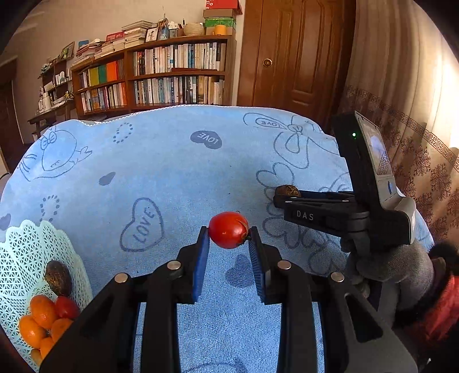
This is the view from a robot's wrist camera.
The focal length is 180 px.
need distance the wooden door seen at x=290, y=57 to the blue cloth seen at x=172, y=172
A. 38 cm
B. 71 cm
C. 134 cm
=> C
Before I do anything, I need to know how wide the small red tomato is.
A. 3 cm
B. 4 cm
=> A
